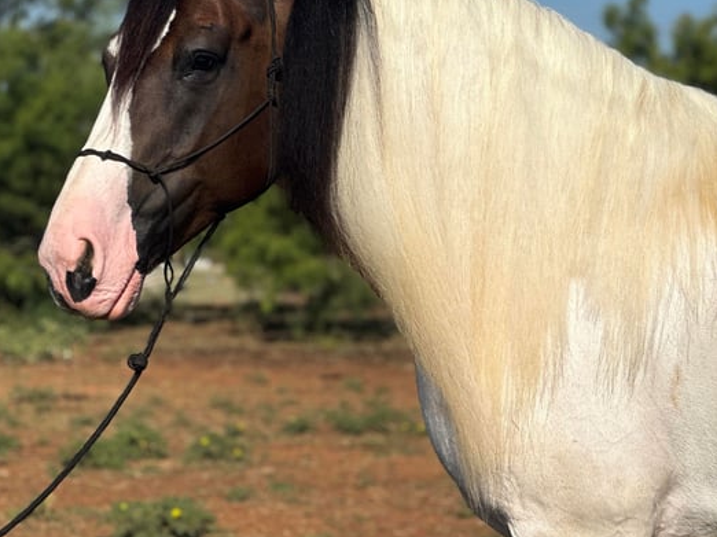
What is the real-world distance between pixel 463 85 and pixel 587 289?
0.49m

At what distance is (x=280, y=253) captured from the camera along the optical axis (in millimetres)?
14154

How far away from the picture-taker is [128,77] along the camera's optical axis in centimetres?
228

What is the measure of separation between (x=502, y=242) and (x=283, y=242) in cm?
1194

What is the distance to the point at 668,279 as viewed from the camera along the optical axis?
217 centimetres

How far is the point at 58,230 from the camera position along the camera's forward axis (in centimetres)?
221

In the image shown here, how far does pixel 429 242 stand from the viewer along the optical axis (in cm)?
229

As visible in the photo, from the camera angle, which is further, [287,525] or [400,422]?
[400,422]

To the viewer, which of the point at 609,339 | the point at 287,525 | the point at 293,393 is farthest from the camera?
the point at 293,393

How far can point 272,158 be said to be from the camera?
2429 millimetres

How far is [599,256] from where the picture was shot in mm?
2201

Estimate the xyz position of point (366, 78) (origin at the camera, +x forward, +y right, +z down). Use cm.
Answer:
(229, 2, -40)

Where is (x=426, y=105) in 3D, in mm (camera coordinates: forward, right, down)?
(2275, 141, -340)

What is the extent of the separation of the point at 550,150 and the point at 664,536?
0.81m

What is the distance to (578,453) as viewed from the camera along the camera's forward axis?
2132 mm

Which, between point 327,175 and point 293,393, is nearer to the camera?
point 327,175

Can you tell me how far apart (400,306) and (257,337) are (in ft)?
44.4

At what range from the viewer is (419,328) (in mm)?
2330

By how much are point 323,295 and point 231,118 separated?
1283 centimetres

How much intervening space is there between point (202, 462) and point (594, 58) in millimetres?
6589

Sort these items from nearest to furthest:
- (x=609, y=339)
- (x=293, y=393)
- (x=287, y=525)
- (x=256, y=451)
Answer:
(x=609, y=339), (x=287, y=525), (x=256, y=451), (x=293, y=393)

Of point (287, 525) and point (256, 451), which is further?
point (256, 451)

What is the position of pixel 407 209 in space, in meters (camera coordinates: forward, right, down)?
(2.29, 0.10, -0.12)
